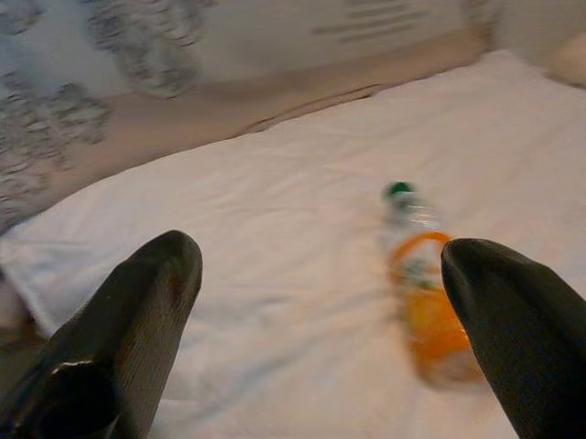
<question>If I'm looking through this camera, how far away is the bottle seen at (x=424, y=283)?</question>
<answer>Roughly 29.0 cm.</answer>
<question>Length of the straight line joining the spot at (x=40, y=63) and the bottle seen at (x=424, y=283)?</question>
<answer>Roughly 44.4 cm.</answer>
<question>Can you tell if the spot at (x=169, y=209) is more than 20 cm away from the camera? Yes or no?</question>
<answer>Yes.</answer>
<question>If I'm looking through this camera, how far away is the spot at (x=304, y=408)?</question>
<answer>Roughly 25.4 cm.</answer>
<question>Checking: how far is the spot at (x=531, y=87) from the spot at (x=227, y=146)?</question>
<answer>Roughly 72.7 cm.</answer>
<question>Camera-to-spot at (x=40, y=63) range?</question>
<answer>Roughly 39.7 cm.</answer>
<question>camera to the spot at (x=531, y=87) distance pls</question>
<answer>Roughly 83.9 cm.</answer>
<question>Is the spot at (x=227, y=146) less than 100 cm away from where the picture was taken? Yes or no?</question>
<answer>Yes.</answer>
